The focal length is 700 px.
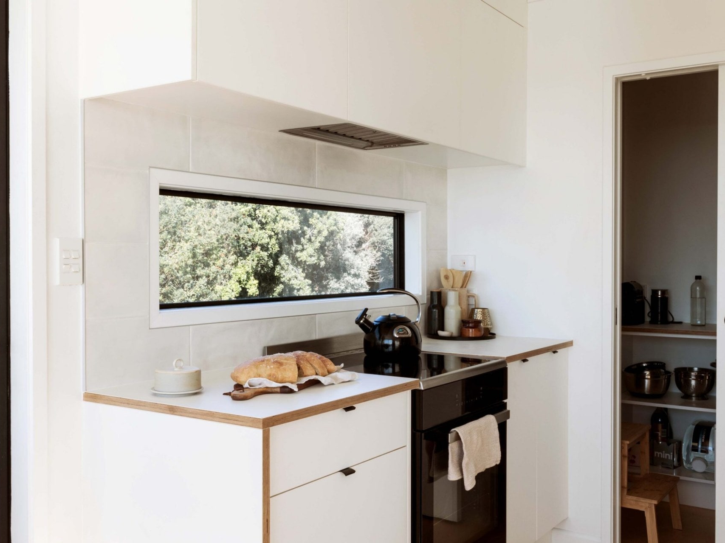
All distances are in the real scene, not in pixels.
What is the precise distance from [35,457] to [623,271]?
356 centimetres

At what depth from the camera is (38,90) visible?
1728 mm

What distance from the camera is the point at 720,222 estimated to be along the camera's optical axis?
2.81 m

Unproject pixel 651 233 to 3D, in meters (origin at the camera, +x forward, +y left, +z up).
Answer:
(4.22, -1.74, 0.23)

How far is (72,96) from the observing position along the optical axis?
1.80 meters

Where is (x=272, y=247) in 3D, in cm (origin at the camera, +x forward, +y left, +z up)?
(254, 33, 9)

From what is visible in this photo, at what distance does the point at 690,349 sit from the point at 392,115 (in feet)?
8.73

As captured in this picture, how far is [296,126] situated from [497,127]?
1093 mm

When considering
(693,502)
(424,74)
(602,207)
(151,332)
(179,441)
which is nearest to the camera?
(179,441)

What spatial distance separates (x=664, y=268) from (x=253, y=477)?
11.0ft

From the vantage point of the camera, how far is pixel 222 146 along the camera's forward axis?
86.4 inches

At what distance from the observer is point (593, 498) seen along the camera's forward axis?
3060mm

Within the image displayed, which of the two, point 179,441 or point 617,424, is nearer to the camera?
point 179,441

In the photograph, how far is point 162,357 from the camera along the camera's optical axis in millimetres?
2029

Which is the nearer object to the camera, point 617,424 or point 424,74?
point 424,74

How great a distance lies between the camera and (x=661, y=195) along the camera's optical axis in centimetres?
418

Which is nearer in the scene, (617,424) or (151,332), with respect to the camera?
(151,332)

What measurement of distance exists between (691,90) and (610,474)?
238 cm

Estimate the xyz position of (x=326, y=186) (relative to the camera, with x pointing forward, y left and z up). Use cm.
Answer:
(263, 13, 32)

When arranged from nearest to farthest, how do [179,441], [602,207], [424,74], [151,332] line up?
[179,441] < [151,332] < [424,74] < [602,207]

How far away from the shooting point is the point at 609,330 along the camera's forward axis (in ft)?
9.88

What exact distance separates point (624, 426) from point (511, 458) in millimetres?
1184

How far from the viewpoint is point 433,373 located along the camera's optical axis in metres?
2.20
